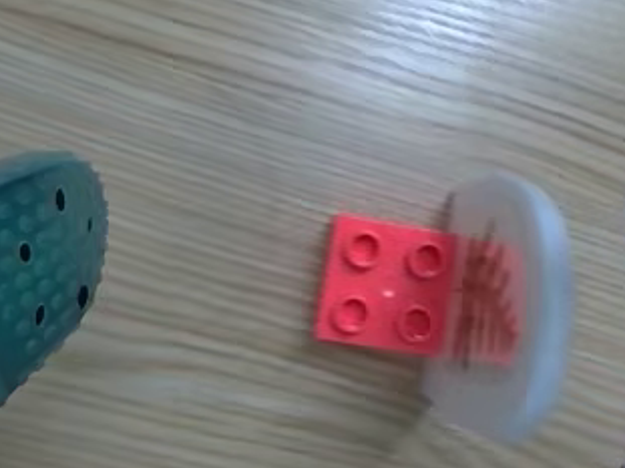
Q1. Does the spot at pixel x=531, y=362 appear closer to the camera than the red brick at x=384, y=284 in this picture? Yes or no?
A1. Yes

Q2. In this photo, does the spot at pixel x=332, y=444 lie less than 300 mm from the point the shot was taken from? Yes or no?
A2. Yes

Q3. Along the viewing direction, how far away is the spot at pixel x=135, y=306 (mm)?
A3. 227

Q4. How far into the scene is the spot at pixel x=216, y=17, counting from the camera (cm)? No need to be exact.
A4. 23

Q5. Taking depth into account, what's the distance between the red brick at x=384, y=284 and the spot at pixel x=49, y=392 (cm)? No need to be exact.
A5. 9

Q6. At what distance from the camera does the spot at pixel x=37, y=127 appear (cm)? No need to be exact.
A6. 23

